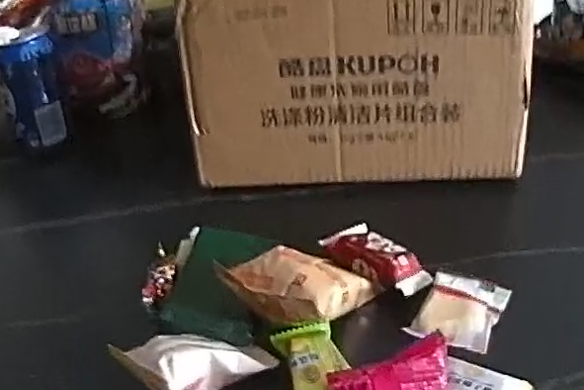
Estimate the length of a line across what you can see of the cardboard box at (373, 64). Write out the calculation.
True size ≈ 22.9 cm
Opposite edges: (182, 71), (531, 60)
Apparent size = sqrt((531 - 182)^2 + (71 - 60)^2) = 349 px
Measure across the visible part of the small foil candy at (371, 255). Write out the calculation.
True size ≈ 6.0 cm
Opposite edges: (334, 234), (425, 286)
Apparent size = sqrt((425 - 334)^2 + (286 - 234)^2) = 105 px
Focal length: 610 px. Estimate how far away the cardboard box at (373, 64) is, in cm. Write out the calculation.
Depth = focal length * true size / apparent size = 610 * 22.9 / 349 = 40.0 cm
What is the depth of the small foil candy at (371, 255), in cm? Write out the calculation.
Depth = focal length * true size / apparent size = 610 * 6.0 / 105 = 34.9 cm
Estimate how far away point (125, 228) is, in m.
0.40
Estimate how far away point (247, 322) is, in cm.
30.6
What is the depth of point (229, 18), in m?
0.36
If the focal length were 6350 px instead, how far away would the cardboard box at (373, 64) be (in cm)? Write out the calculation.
Depth = focal length * true size / apparent size = 6350 * 22.9 / 349 = 416.7 cm
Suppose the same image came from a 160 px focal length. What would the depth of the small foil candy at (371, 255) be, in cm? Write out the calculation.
Depth = focal length * true size / apparent size = 160 * 6.0 / 105 = 9.1 cm
